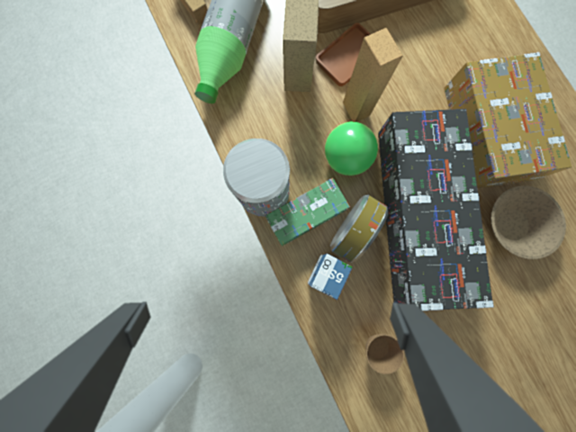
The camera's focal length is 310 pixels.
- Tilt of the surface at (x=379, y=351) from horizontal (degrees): 0
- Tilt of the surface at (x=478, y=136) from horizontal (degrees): 90
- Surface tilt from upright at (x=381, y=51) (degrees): 90
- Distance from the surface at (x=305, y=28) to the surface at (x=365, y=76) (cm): 9.1
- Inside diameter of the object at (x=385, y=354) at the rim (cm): 4.4
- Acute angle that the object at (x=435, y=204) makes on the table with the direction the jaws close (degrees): 87
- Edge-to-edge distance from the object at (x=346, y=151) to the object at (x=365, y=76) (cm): 2.0
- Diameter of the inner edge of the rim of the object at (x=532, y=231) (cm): 9.0
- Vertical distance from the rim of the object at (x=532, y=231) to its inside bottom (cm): 3.0
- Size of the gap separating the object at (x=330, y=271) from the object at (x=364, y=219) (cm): 0.6
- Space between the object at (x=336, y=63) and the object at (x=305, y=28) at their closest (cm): 0.6
